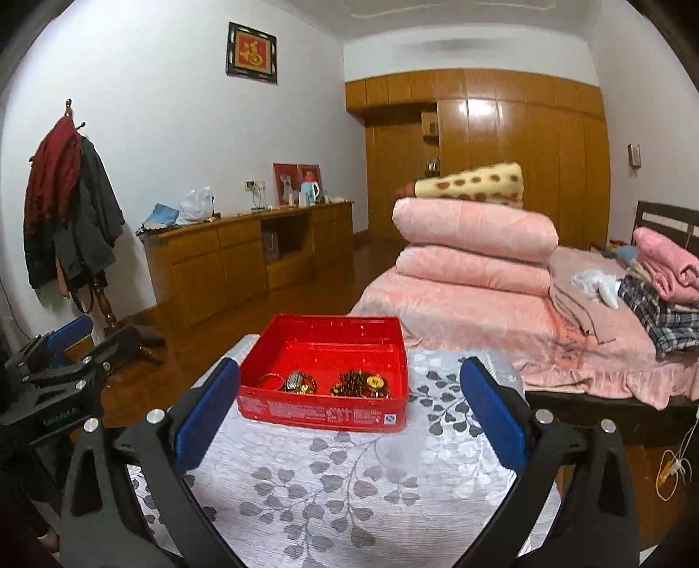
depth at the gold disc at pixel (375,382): 40.8 centimeters.
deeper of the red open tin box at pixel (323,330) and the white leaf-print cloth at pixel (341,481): The red open tin box.
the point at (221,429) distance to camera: 32.1 centimeters.
